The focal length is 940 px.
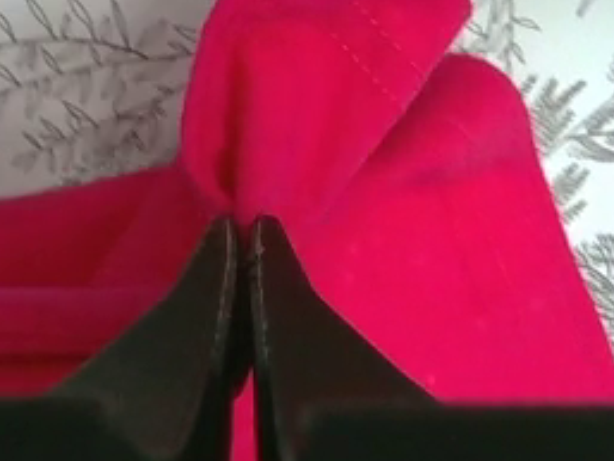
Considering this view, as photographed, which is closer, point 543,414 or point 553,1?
point 543,414

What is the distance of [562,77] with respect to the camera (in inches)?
8.65

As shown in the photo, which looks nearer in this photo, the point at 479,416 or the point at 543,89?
the point at 479,416

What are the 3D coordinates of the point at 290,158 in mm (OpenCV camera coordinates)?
(-3, -13, 167)

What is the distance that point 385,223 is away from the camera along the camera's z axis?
0.202 m

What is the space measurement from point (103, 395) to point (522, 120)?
0.484ft

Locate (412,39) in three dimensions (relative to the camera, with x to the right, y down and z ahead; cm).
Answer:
(2.0, -3.6, 17.8)

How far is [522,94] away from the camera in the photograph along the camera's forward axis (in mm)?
216

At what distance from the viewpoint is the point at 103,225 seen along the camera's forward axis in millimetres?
183

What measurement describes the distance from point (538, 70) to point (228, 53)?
8.5 cm

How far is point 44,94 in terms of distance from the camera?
0.578ft

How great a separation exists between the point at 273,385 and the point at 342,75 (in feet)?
0.322

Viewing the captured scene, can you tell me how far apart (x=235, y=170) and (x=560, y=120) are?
9.6cm

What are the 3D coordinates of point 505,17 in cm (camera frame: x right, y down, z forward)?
(4.4, -4.8, 21.0)

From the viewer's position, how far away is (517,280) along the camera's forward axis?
0.220 m

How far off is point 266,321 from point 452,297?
11.7 cm

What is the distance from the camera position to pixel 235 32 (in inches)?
6.54

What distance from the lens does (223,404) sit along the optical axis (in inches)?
3.13

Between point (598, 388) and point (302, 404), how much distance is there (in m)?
0.175

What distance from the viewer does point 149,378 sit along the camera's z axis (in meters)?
0.086

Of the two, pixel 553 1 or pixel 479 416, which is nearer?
pixel 479 416
